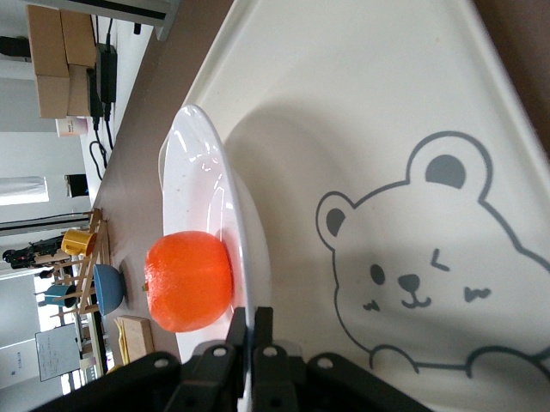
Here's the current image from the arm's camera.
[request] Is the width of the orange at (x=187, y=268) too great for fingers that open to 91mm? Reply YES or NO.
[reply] NO.
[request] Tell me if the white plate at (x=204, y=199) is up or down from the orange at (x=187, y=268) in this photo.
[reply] up
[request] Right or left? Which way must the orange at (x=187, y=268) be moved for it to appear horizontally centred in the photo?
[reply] right
